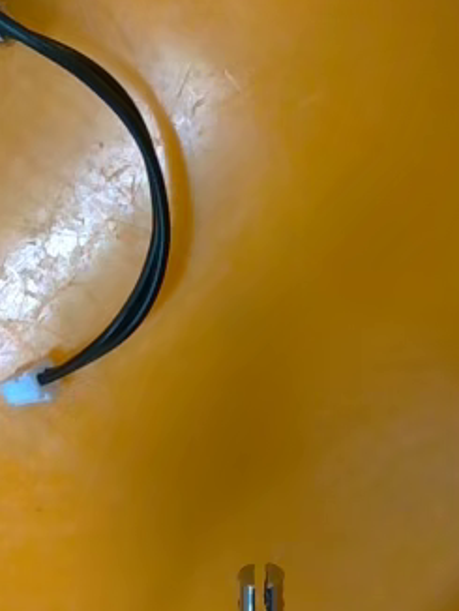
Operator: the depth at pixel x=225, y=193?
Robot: Depth: 0.110 m.
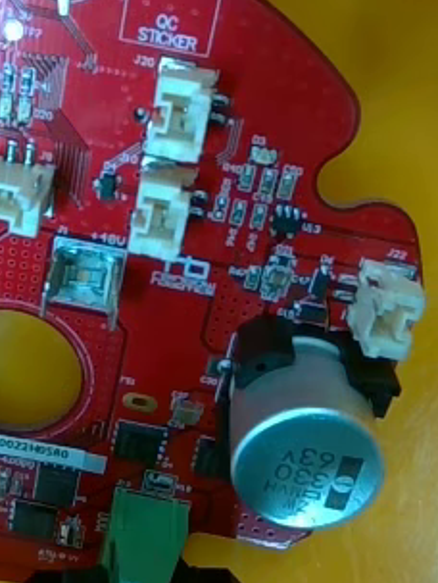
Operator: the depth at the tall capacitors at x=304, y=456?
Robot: Depth: 0.084 m.
